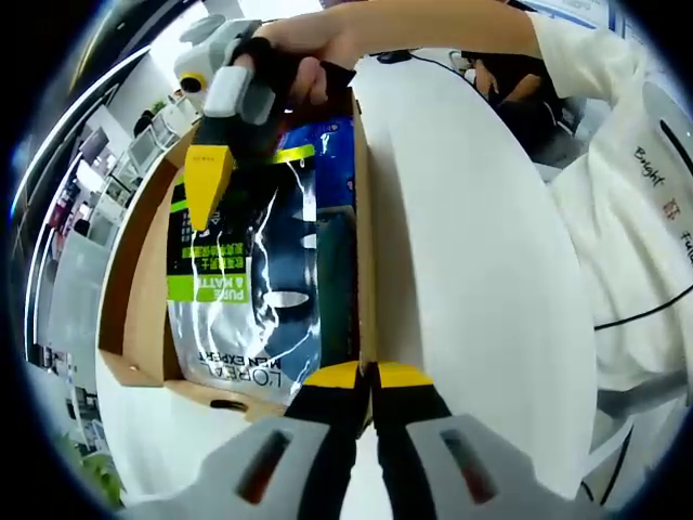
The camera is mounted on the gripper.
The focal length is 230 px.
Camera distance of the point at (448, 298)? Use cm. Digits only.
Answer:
18.1
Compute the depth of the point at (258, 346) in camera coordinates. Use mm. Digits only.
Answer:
123
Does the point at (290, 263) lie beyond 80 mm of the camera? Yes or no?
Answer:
yes
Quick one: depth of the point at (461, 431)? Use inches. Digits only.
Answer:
2.0
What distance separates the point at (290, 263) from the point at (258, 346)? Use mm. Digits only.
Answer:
55
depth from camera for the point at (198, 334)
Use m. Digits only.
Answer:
0.124
